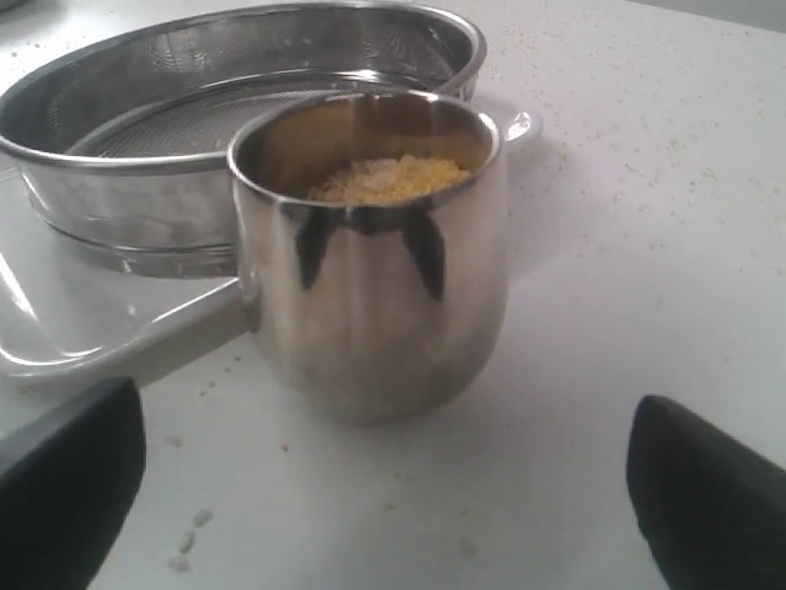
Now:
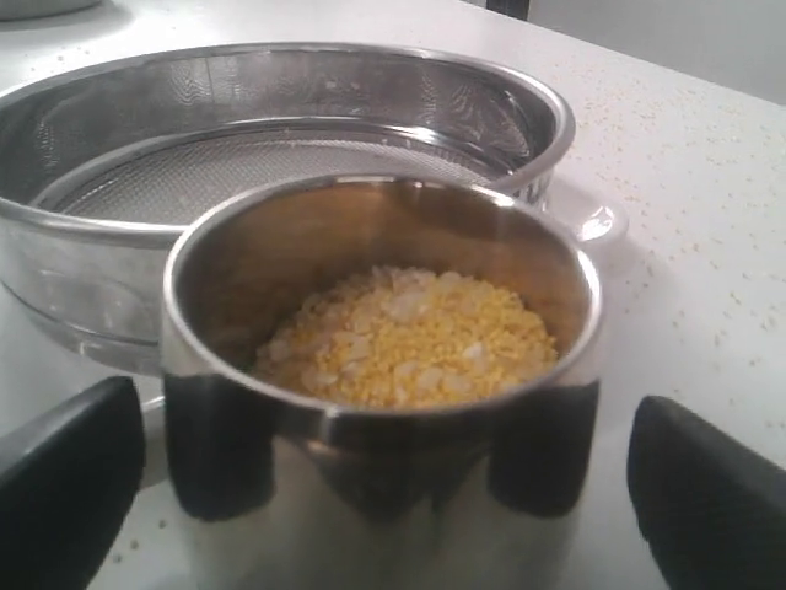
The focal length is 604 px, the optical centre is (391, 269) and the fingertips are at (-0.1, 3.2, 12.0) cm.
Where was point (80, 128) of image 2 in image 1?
[77, 105]
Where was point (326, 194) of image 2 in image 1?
[318, 111]
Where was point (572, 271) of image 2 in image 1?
[483, 131]
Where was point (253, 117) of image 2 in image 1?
[217, 80]
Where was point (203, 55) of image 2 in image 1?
[169, 30]
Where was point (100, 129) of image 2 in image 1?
[92, 105]
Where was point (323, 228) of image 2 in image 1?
[318, 135]
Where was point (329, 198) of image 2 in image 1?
[320, 113]
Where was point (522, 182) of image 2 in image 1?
[449, 91]
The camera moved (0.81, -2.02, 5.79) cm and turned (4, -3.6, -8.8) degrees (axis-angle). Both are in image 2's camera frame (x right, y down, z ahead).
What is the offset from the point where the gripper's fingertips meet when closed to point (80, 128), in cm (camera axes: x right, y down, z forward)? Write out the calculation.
Same point in image 1: (77, 105)
Lens distortion: small
Corrected for the turn = (77, 105) rotated by (-4, 3.6, 8.8) degrees = (153, 112)
Parallax in x = 153 − 80 = 73 px
Pixels from centre = 153 − 391 = -238 px
Depth = (focal length × move right − pixels from centre × move ahead) / parallax = (604 × 0.81 − (-238) × 5.79) / 73 = (489.24 − (-1378.02)) / 73 = 1867.26 / 73 = 25.6 cm
Right of the camera ≈ -13.0 cm
Down from the camera ≈ -5.9 cm
From the fingertips = (right, down, depth) − fingertips = (-13.0, -5.9, 25.6) − (-0.1, 3.2, 12.0) = (-12.9, -9.1, 13.6) cm
Between the fingers? no
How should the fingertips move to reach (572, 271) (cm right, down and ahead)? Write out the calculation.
Same point in image 1: (483, 131)
Lens distortion: small
Corrected for the turn = (483, 131) rotated by (-4, 3.6, 8.8) degrees = (538, 192)
Parallax in y = 192 − 271 = -79 px
Pixels from centre = 192 − 269 = -77 px
Depth = (focal length × move down − pixels from centre × move ahead) / parallax = (604 × (-2.02) − (-77) × 5.79) / (-79) = (-1220.08 − (-445.83)) / (-79) = -774.25 / (-79) = 9.8 cm
Right of the camera = (x − centre x) × depth / focal length = (572 − 391) × 9.8 / 604 = 2.9 cm
Down from the camera = (y − centre y) × depth / focal length = (271 − 269) × 9.8 / 604 = 0.0 cm
From the fingertips = (right, down, depth) − fingertips = (2.9, 0.0, 9.8) − (-0.1, 3.2, 12.0) = (3.0, -3.2, -2.2) cm
Between the fingers? no
